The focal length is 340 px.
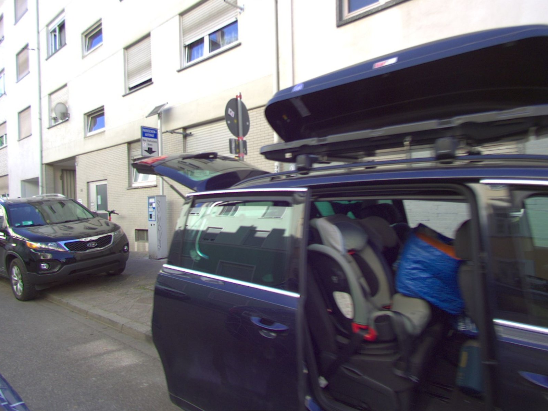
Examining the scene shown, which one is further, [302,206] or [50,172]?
[50,172]

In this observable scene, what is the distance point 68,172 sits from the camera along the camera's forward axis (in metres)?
15.5

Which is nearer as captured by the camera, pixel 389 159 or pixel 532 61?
pixel 389 159

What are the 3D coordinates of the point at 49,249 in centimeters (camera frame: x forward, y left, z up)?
(541, 365, -70)

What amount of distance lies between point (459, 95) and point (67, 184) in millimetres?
17084

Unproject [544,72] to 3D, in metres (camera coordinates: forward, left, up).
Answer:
(2.02, -1.55, 0.74)

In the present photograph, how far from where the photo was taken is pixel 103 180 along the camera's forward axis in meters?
11.1

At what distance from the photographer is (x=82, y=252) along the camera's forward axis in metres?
5.53

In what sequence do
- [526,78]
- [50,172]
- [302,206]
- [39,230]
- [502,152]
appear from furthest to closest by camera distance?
[50,172] > [39,230] > [526,78] > [302,206] > [502,152]

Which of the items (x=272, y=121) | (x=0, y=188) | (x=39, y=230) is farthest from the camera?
(x=0, y=188)

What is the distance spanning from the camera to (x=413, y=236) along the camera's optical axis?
2185mm

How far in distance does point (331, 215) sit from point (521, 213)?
934 millimetres

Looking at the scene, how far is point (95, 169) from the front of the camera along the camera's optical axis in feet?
37.8

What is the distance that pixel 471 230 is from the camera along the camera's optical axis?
1.66 metres

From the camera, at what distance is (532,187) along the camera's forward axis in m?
1.33

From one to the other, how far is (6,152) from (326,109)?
21165mm

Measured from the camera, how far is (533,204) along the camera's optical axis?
1.31 meters

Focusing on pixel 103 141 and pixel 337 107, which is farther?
pixel 103 141

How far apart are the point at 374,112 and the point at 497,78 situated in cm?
77

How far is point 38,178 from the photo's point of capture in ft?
48.4

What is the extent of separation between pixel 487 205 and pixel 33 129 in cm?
1844

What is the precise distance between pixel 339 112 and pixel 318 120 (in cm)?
21

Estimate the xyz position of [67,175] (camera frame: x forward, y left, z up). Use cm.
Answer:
(1559, 962, 138)
